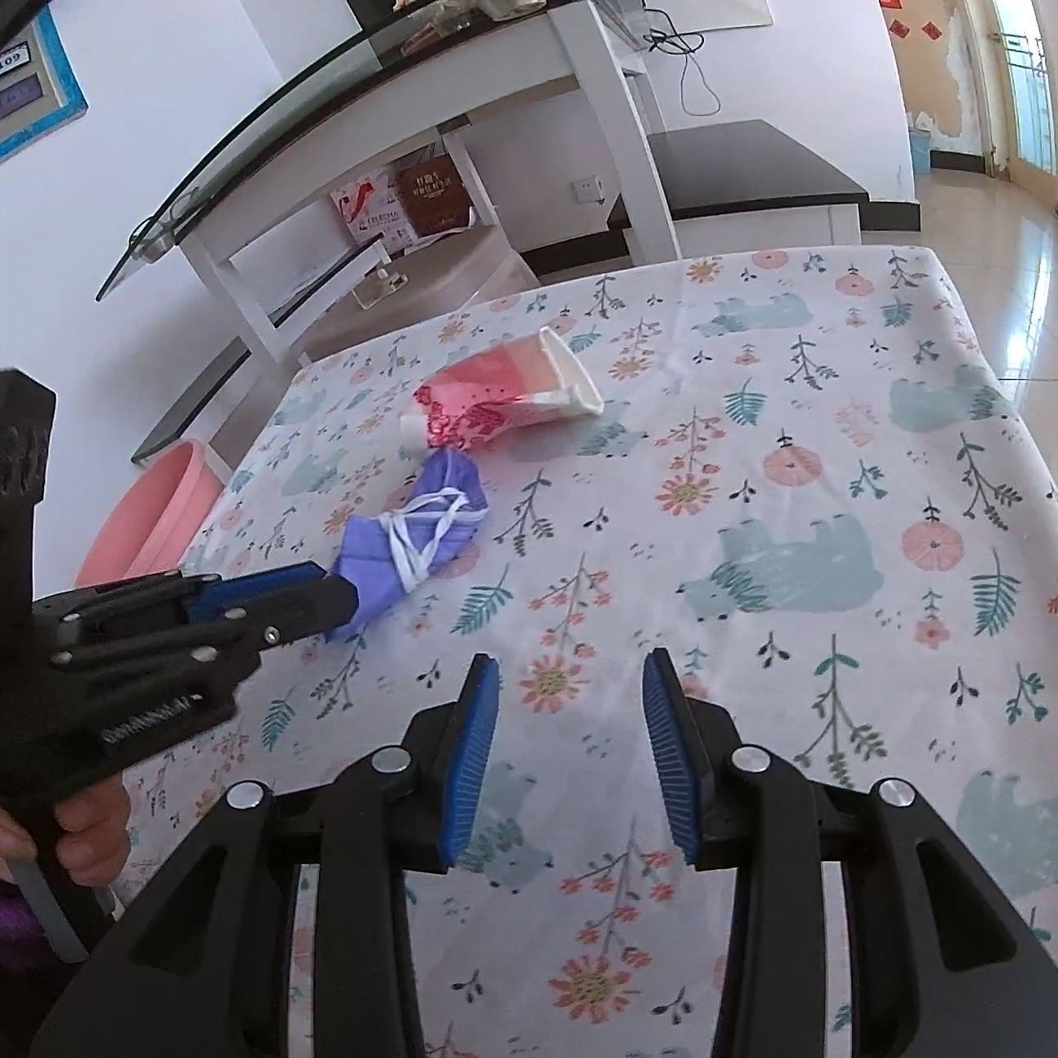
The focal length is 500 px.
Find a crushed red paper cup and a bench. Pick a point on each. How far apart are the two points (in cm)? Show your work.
Crushed red paper cup: at (509, 395), depth ≈ 20.4 cm
Bench: at (754, 174), depth ≈ 50.7 cm
Gap across the image ≈ 50.5 cm
Depth gap = 50.7 - 20.4 = 30.3 cm
Total distance = sqrt(gap across the image^2 + depth gap^2) = sqrt(50.5^2 + 30.3^2) = 58.9 cm
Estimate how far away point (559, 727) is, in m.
0.14
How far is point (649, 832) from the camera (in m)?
0.12
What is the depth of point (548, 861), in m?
0.12
